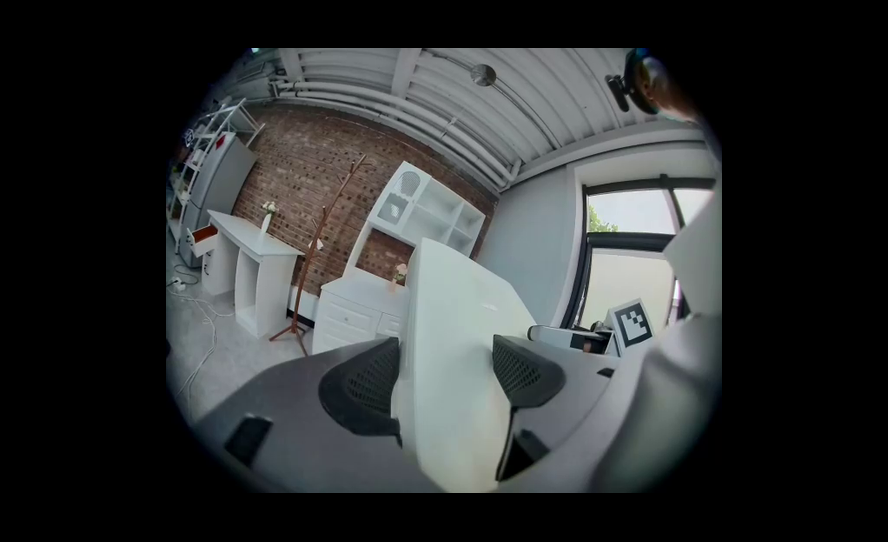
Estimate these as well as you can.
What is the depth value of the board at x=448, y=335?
0.3 ft
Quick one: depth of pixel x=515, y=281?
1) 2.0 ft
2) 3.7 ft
2
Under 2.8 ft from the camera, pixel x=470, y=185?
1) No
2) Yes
1
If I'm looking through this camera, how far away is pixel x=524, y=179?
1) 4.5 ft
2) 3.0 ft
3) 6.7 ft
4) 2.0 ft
1
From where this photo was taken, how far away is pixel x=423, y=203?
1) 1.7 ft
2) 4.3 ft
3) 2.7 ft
2
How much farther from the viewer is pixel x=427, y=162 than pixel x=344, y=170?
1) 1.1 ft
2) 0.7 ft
1
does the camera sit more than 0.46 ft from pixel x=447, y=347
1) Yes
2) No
2
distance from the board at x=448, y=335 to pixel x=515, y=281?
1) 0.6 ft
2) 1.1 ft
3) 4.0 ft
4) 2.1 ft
3
